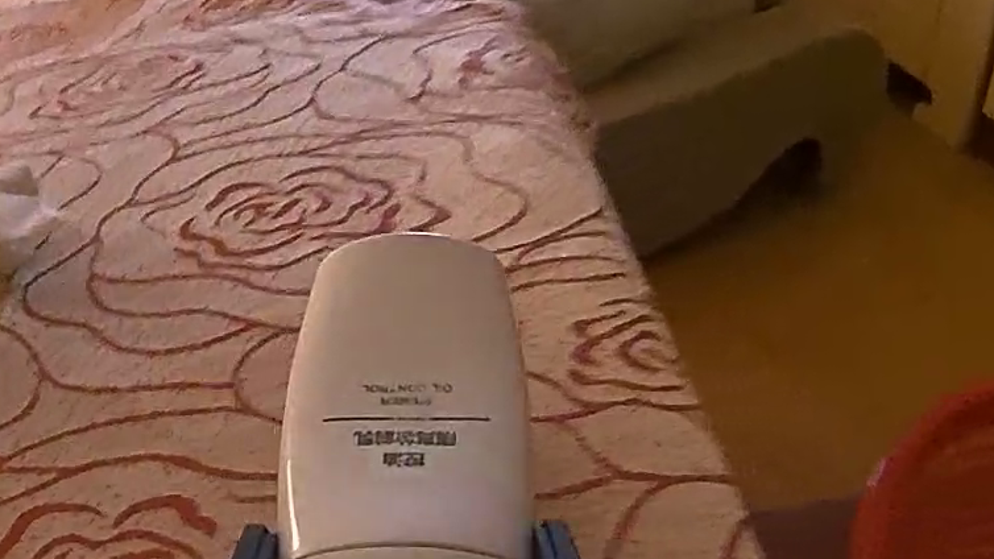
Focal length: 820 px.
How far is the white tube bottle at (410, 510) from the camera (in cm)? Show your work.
Physical size ≈ 3.9 cm
Edges: (277, 502), (537, 519)
Size in the image = √((537 - 277)² + (519 - 502)²) = 261 px
Depth = focal length · physical size / size in the image = 820 · 3.9 / 261 = 12.3 cm
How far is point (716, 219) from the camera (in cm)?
120.2
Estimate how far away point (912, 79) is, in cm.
139.8
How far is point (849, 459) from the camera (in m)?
0.88
